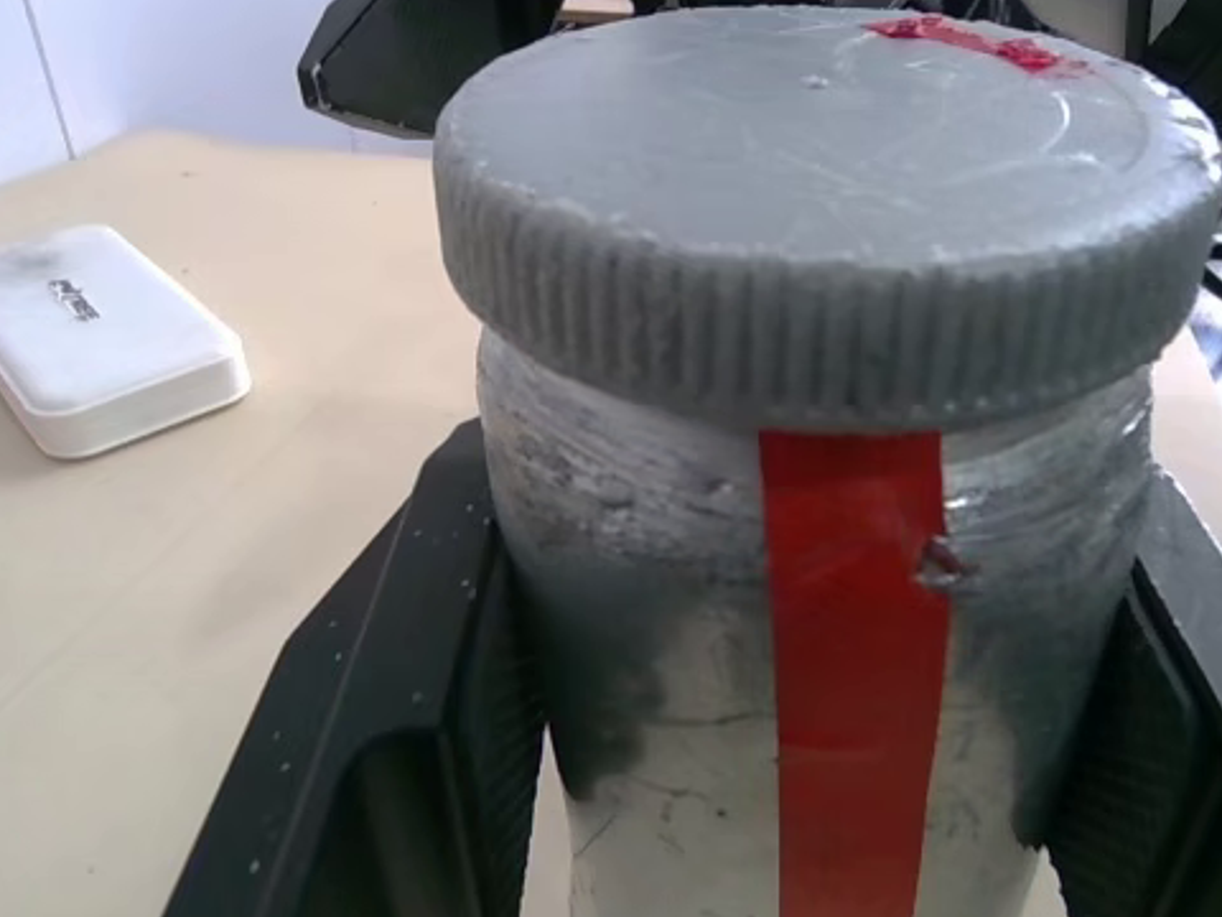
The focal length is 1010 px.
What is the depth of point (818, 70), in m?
0.071
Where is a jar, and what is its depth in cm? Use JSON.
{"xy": [752, 403], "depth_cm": 5.4}
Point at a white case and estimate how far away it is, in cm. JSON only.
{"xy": [95, 345], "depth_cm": 39.0}
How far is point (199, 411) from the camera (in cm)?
41.1
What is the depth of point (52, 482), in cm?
38.5
